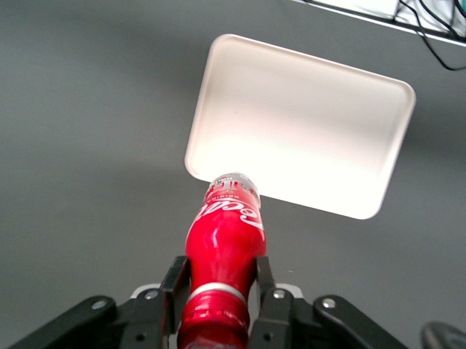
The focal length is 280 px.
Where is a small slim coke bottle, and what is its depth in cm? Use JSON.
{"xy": [221, 262], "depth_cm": 13.1}
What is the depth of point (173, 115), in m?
0.520
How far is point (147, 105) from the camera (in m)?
0.517
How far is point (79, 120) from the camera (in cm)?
52.0
